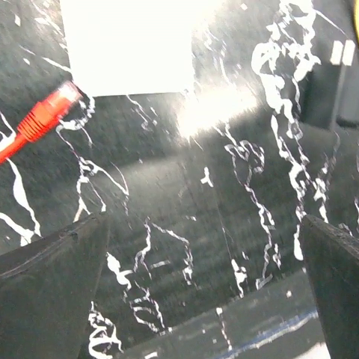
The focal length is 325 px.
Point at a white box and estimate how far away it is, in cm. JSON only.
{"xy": [124, 45], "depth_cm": 20.3}
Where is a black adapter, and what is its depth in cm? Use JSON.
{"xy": [334, 93], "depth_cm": 24.4}
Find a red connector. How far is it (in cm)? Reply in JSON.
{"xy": [46, 112], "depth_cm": 19.3}
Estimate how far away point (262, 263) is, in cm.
30.8
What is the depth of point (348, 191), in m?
0.312
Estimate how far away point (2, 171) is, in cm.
20.7
